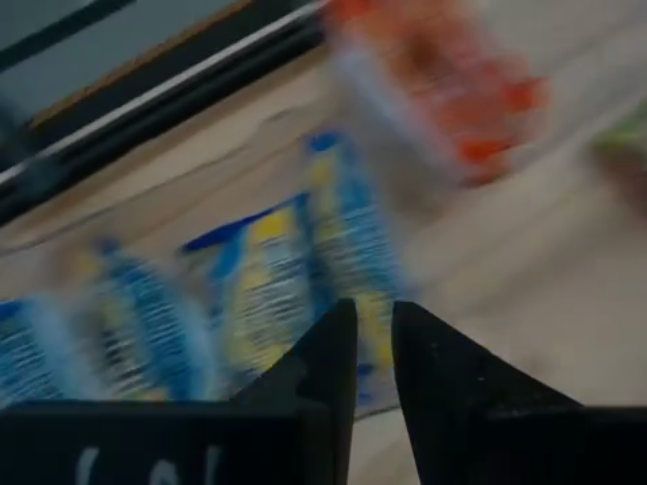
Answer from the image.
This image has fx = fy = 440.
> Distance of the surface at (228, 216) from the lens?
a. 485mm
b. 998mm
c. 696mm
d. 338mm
d. 338mm
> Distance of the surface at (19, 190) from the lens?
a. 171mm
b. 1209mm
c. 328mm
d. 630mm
c. 328mm
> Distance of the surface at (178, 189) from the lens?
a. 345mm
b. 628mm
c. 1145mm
a. 345mm
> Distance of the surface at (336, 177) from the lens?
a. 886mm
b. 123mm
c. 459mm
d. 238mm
d. 238mm
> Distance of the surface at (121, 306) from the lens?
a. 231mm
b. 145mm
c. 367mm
a. 231mm
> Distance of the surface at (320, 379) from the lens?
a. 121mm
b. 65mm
b. 65mm
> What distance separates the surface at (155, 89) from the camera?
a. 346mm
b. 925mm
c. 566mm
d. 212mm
a. 346mm
